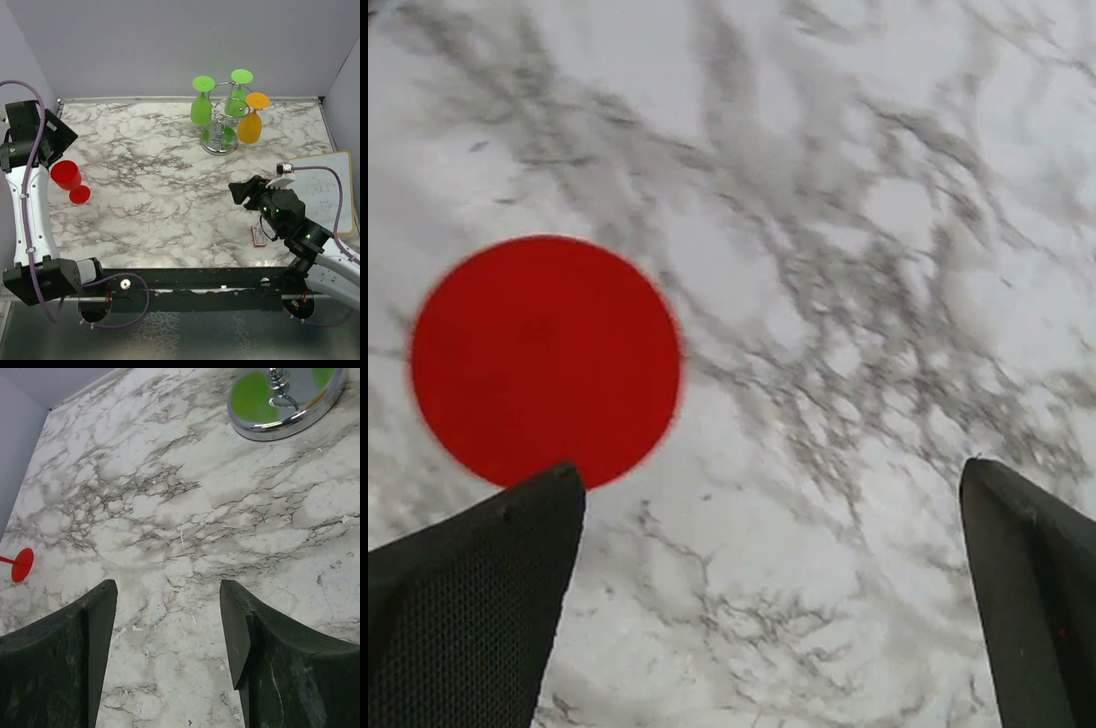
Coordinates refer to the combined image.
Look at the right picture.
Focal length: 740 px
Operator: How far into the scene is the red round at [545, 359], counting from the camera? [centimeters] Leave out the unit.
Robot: 23.6
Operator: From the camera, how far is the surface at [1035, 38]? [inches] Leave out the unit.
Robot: 18.3
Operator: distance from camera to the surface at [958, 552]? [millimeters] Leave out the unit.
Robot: 487
